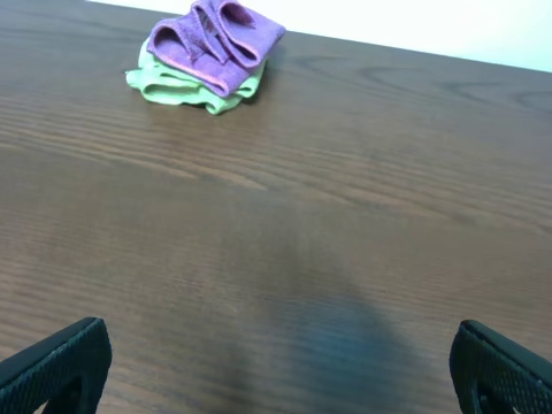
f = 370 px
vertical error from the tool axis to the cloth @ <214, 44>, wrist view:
2 inches up
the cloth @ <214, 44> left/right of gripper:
left
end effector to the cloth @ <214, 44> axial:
13 inches
